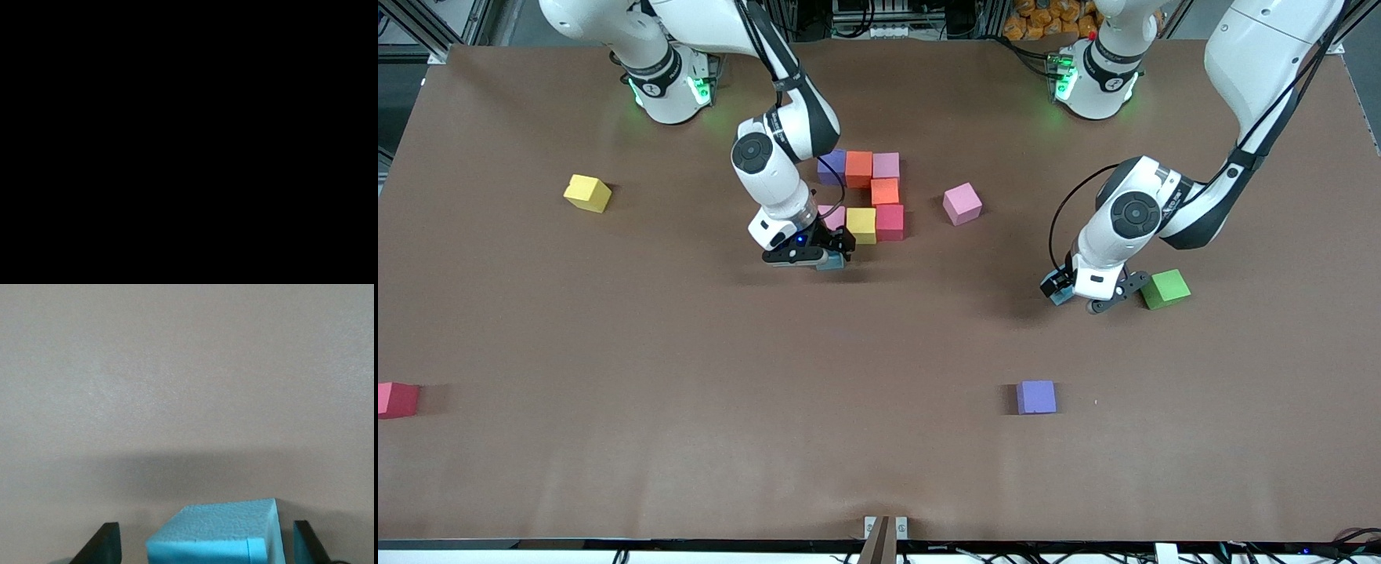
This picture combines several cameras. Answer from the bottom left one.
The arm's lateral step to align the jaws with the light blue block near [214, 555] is 0.5 cm right.
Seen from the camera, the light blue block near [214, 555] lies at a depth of 12.6 cm.
